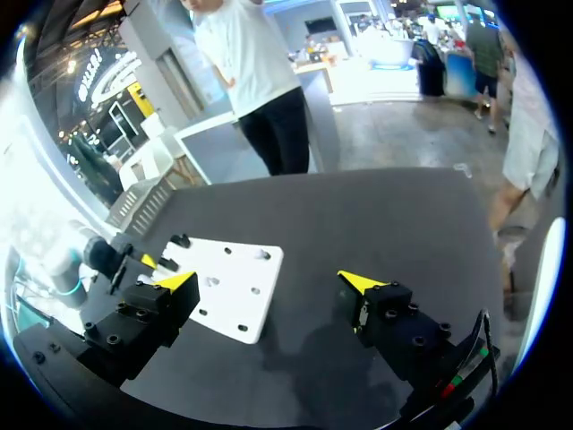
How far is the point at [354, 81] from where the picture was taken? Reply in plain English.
The photo places the point at [354, 81] at a depth of 88 inches.
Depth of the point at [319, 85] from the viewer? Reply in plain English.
The depth of the point at [319, 85] is 44 inches.
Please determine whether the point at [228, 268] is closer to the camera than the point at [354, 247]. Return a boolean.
false
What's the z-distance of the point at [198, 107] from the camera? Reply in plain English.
The depth of the point at [198, 107] is 109 inches.
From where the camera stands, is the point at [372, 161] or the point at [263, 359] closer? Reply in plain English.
When the point at [372, 161] and the point at [263, 359] are compared by distance to the camera, the closer is the point at [263, 359].
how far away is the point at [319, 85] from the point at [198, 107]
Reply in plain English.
The 3D distance between the point at [198, 107] and the point at [319, 85] comes to 99 inches.
